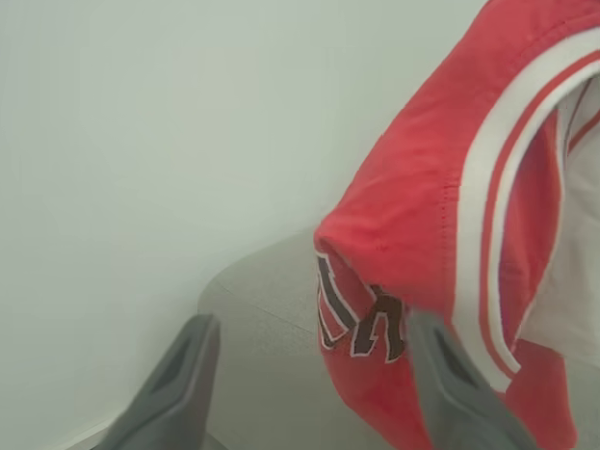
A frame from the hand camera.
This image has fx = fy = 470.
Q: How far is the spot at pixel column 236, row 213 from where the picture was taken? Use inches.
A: It's about 32.3 in away.
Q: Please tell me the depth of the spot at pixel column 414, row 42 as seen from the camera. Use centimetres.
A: Roughly 103.5 cm from the viewpoint.
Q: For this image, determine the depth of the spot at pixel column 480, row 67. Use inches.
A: Estimated at 6.9 in.
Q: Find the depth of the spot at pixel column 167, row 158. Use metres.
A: Approximately 0.699 m.
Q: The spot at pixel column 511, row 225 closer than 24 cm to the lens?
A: Yes.
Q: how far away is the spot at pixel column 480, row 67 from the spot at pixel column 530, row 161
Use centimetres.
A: Roughly 3.9 cm.
